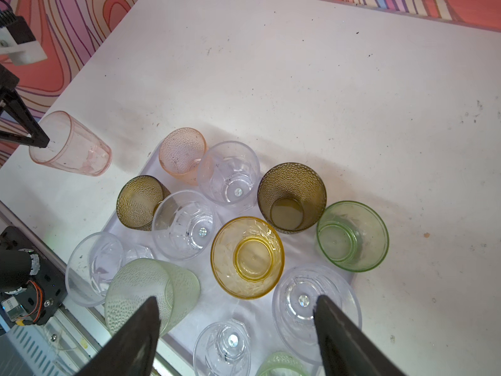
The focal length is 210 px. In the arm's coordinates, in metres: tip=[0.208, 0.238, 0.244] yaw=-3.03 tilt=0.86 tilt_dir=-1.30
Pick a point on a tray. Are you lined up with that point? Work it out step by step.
Tray: pixel (249, 311)
Spot straight below the gripper: (256, 289)
Gap right in the image ≈ -0.018 m
Gap up in the image ≈ -0.030 m
Image right, in the arm's axes = (cos(yaw), sin(yaw)) = (cos(-3.03), sin(-3.03)) = (-0.994, -0.111)
Image up, in the arm's axes = (-sin(yaw), cos(yaw)) = (0.111, -0.994)
Move = gap right × image right + gap up × image up = -0.018 × (-0.994, -0.111) + (-0.030) × (0.111, -0.994) = (0.015, 0.032) m
New position = tip + move = (0.208, 0.238) + (0.015, 0.032) = (0.223, 0.270) m
Length of the move = √(0.015² + 0.032²) = 0.035 m
Lined up (within 0.02 m)? 0.035 ≥ 0.02, so no
